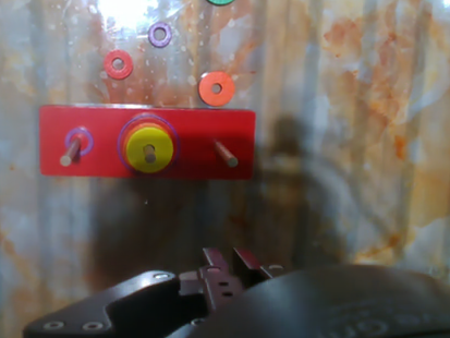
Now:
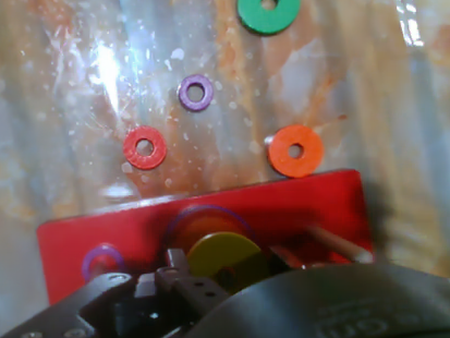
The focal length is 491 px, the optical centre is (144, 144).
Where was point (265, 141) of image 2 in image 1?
[200, 77]
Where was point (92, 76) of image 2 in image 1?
[91, 6]
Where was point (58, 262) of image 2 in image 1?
[45, 126]
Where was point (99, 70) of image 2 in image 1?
[97, 3]
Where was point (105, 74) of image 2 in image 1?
[100, 7]
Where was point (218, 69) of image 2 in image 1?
[178, 21]
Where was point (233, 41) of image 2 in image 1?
[193, 4]
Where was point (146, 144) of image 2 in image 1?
[119, 62]
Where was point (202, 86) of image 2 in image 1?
[165, 30]
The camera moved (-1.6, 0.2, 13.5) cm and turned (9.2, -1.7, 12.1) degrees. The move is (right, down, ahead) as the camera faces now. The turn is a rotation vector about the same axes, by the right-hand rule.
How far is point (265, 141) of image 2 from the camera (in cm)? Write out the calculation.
In image 1: (200, 77)
Lens distortion: small
Without the rotation = (200, 77) rotated by (-9.2, 1.7, -12.1) degrees = (207, 144)
Parallax in x = 207 - 265 = -58 px
Pixels from centre = 207 - 144 = 63 px
Depth = (focal length * move right - pixels from centre * move ahead) / parallax = (491 * (-1.6) - 63 * 13.5) / (-58) = (-785.6 - 850.5) / (-58) = -1636.1 / (-58) = 28.2 cm
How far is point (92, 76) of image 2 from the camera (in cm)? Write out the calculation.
In image 1: (91, 6)
Lens distortion: small
Without the rotation = (91, 6) rotated by (-9.2, 1.7, -12.1) degrees = (88, 100)
Parallax in y = 100 - 76 = 24 px
Pixels from centre = 100 - 144 = -44 px
Depth = (focal length * move down - pixels from centre * move ahead) / parallax = (491 * 0.2 - (-44) * 13.5) / 24 = (98.2 - (-594)) / 24 = 692.2 / 24 = 28.8 cm
